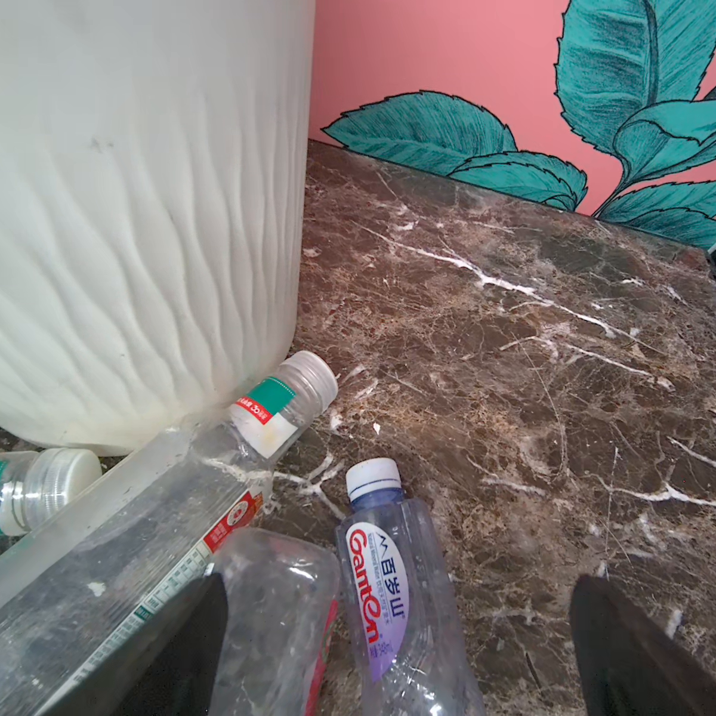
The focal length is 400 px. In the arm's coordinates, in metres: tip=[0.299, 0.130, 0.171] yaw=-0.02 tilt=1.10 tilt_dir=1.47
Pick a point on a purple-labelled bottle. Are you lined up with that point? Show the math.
Purple-labelled bottle: pixel (386, 570)
Going straight down, the gripper lands at: (353, 644)
Error right in the image ≈ 0.013 m
Error up in the image ≈ 0.027 m
Image right, in the arm's axes = (cos(yaw), sin(yaw)) = (cos(-0.02), sin(-0.02)) = (1.000, -0.020)
Image up, in the arm's axes = (-sin(yaw), cos(yaw)) = (0.020, 1.000)
Move = error right × image right + error up × image up = 0.013 × (1.000, -0.020) + 0.027 × (0.020, 1.000) = (0.014, 0.027) m
Goal = tip + move = (0.299, 0.130) + (0.014, 0.027) = (0.313, 0.157) m
Length of the move = √(0.014² + 0.027²) = 0.030 m
Lined up (within 0.02 m)? 0.030 ≥ 0.02, so no
